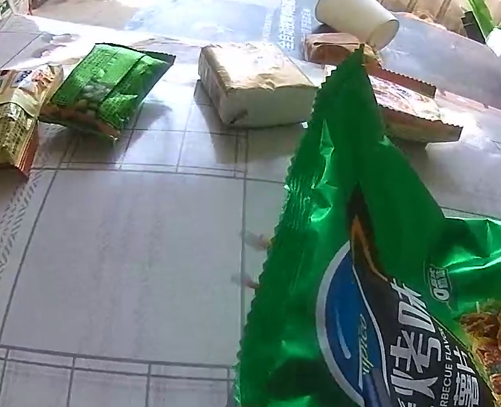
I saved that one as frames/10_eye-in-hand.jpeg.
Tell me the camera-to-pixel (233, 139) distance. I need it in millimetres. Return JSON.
{"result_mm": 234}

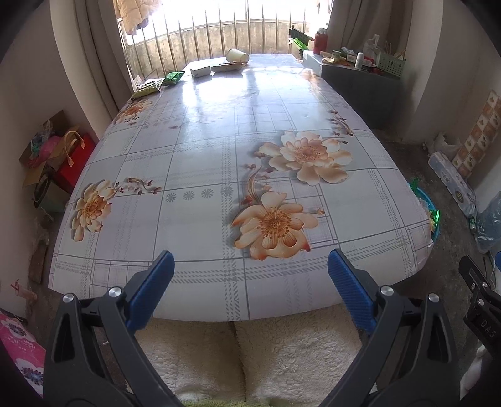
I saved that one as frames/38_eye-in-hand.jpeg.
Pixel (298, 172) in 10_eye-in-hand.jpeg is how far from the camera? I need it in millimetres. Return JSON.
{"result_mm": 126}

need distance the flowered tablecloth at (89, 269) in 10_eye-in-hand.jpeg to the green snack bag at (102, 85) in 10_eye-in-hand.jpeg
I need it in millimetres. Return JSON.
{"result_mm": 107}

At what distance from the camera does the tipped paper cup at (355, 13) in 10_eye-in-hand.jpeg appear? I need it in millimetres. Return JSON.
{"result_mm": 441}

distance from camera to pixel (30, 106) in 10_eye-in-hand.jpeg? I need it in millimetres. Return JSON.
{"result_mm": 211}

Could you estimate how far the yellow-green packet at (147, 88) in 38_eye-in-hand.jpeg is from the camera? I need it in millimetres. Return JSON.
{"result_mm": 443}

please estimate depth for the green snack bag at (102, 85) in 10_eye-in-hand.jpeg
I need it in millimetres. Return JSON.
{"result_mm": 218}

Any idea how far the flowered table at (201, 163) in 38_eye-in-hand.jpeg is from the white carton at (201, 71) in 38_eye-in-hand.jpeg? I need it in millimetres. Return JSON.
{"result_mm": 404}

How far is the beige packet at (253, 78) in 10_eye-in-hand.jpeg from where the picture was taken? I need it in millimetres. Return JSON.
{"result_mm": 229}

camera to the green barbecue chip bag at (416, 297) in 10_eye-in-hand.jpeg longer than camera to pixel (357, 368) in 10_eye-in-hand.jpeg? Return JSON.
{"result": true}

